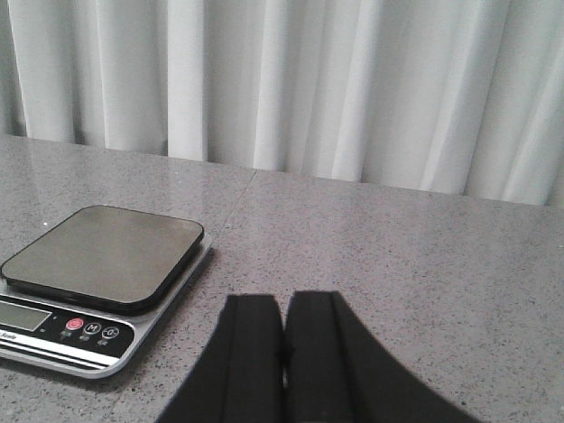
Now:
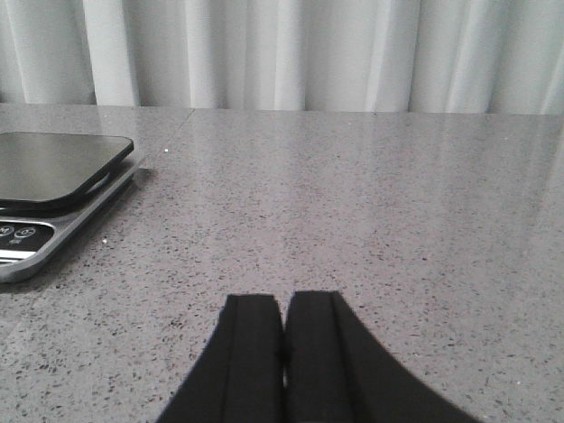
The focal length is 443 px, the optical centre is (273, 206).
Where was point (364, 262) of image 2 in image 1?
hidden
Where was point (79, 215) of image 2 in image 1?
[156, 314]
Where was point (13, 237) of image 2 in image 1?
[101, 337]
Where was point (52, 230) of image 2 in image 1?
[133, 332]
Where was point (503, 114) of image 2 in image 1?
[561, 210]
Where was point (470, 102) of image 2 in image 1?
[529, 193]
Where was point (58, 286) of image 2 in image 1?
[133, 388]
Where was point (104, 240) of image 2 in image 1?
[172, 336]
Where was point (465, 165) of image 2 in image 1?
[515, 279]
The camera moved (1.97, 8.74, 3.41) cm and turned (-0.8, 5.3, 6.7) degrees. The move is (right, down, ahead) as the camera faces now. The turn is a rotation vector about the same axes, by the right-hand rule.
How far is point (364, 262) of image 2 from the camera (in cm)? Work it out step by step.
In image 1: hidden, so can't triangulate
Estimated depth ≈ 30.2 cm
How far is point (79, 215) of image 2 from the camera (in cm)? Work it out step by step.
In image 1: (156, 314)
Lens distortion: small
With the camera's turn undone = (156, 314) rotated by (0.8, -5.3, -6.7) degrees = (125, 326)
Parallax in y = 326 - 215 = 111 px
Pixels from centre = 326 - 206 = 120 px
Depth = (focal length * move down - pixels from centre * move ahead) / parallax = (443 * 8.74 - 120 * 3.41) / 111 = (3871.82 - 409.2) / 111 = 3462.62 / 111 = 31.2 cm
